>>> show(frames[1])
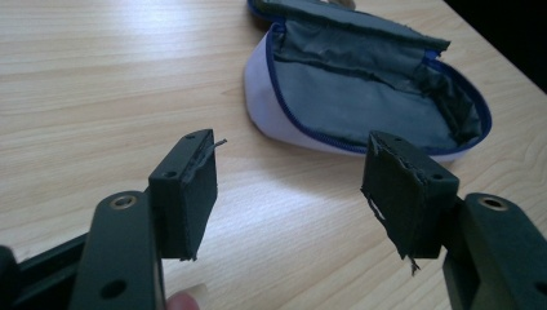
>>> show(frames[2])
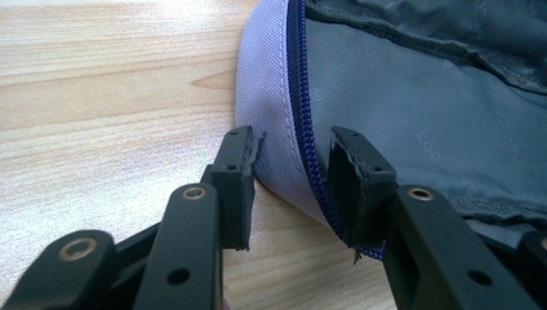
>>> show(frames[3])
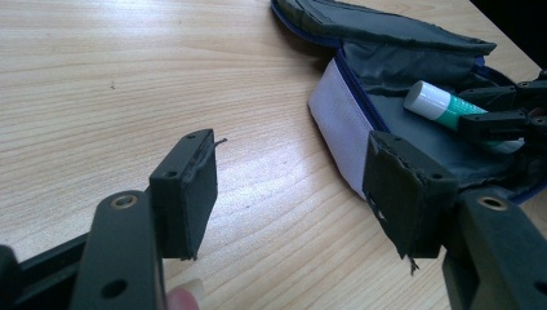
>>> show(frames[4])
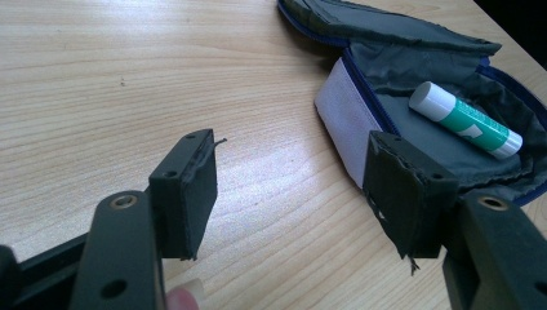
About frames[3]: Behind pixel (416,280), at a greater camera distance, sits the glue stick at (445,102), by two inches.
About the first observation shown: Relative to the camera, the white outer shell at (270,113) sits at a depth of eight inches.
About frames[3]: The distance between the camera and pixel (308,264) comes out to six inches.
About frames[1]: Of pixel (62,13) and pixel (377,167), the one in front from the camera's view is pixel (377,167).
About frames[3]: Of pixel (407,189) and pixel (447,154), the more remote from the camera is pixel (447,154).
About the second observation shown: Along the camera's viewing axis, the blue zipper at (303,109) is three inches out.
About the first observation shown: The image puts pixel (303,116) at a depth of nine inches.
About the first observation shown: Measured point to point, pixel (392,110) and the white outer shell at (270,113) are six inches apart.
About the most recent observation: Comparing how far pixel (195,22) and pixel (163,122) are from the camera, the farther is pixel (195,22).
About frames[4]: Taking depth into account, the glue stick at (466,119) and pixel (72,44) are eleven inches apart.
